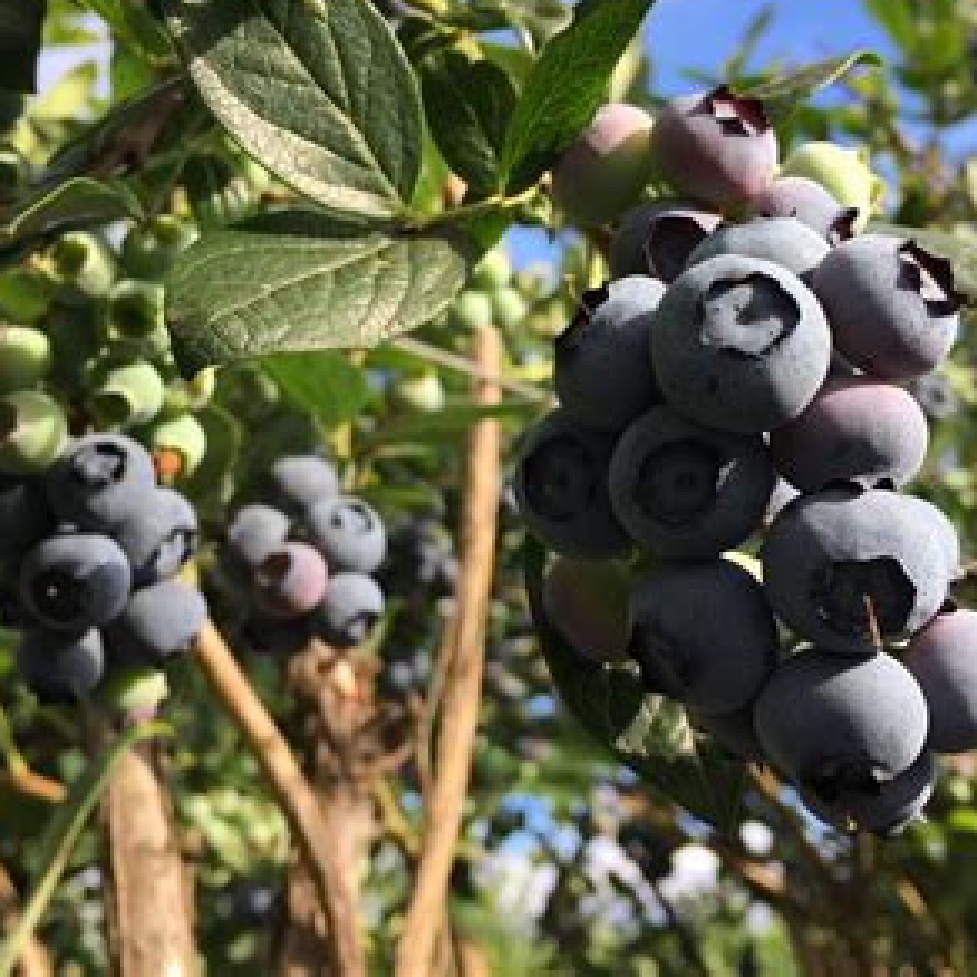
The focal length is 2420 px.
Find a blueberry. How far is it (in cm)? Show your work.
Position in the image: (741, 342)
Edge pixels: (667, 289), (811, 396)
Apparent size = √((811 − 667)² + (396 − 289)²) = 179 px
Real size ≈ 1.5 cm
Distance from the camera = focal length × real size / apparent size = 2420 × 1.5 / 179 = 20.3 cm
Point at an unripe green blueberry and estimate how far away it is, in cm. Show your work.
Position in the image: (603, 165)
Edge pixels: (573, 222), (637, 108)
Apparent size = √((637 − 573)² + (222 − 108)²) = 131 px
Real size ≈ 1.3 cm
Distance from the camera = focal length × real size / apparent size = 2420 × 1.3 / 131 = 24.0 cm
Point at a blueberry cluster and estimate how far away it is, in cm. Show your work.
Position in the image: (771, 450)
Edge pixels: (664, 115), (858, 824)
Apparent size = √((858 − 664)² + (824 − 115)²) = 735 px
Real size ≈ 6.4 cm
Distance from the camera = focal length × real size / apparent size = 2420 × 6.4 / 735 = 21.1 cm
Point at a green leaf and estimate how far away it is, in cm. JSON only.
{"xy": [289, 58], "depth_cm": 22.6}
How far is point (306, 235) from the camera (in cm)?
22.5
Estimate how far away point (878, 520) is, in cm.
20.4
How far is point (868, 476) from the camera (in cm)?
20.9
